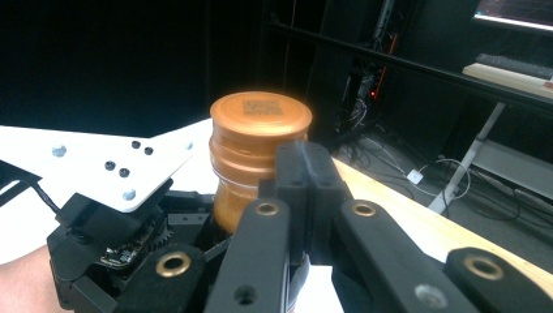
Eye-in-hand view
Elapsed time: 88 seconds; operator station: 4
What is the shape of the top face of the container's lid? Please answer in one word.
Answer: Round
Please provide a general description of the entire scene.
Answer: A container with an orange-brown lid stands close to the black jaws of a gripper, with a white plate and other black mechanical parts to the left. Behind them are a light wooden edge and a white surface. The background is dark, with cables on the floor and a desk at the right.
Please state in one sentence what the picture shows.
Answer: The picture shows black gripper jaws beside a container with an orange-brown lid, in a dark room with cables and a desk in the background.
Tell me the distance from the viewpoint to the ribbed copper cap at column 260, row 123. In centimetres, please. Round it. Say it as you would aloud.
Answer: ten centimetres
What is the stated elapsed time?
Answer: 88 seconds
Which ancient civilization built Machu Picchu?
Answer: The Inca civilization
